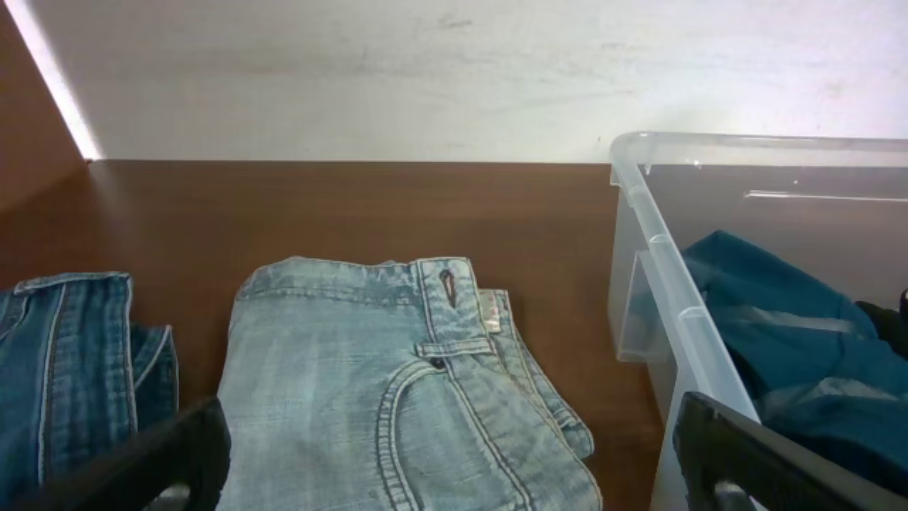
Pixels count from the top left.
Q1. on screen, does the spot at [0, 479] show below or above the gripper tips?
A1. Below.

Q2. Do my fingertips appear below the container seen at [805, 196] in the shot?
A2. Yes.

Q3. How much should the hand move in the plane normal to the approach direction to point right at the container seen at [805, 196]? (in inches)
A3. Right: 9.6 inches, down: 1.2 inches.

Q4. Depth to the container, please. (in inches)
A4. 12.5 inches.

